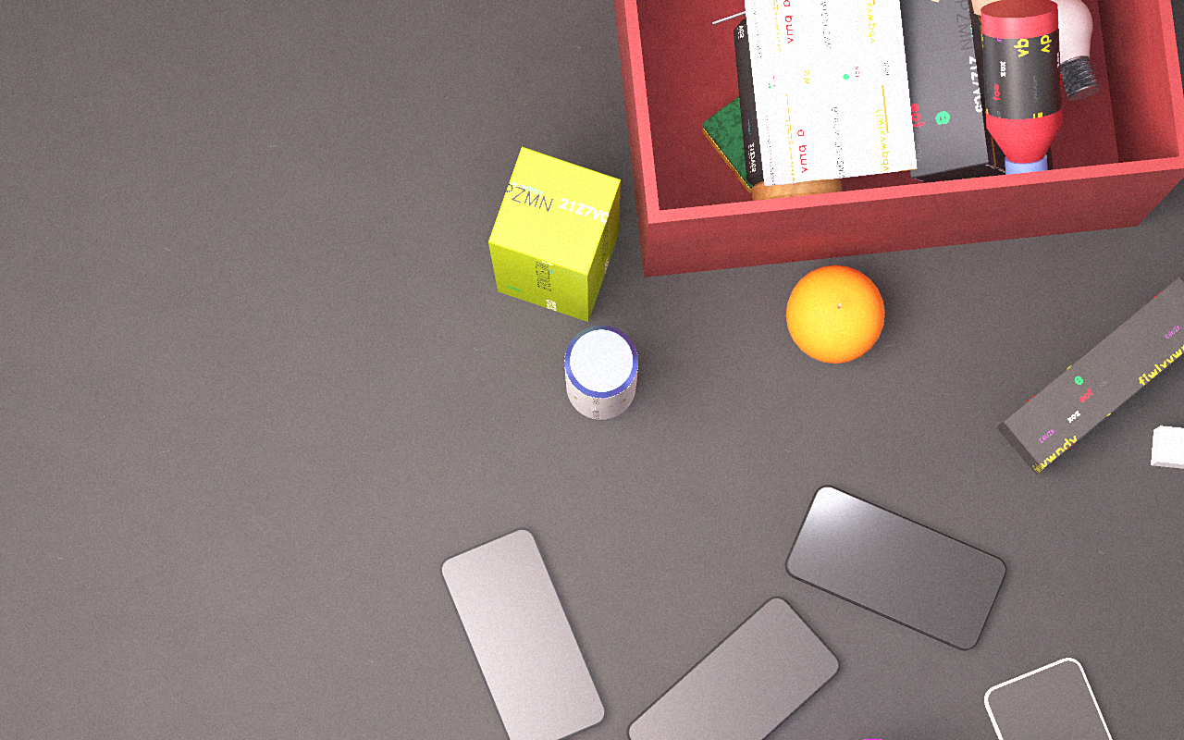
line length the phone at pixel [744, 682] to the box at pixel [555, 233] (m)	0.4
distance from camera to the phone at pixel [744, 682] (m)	2.3
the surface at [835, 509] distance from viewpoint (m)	2.3
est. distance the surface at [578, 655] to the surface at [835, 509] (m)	0.2
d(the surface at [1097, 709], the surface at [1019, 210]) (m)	0.4
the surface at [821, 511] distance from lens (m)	2.3
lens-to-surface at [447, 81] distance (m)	2.3
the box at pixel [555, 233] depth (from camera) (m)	2.1
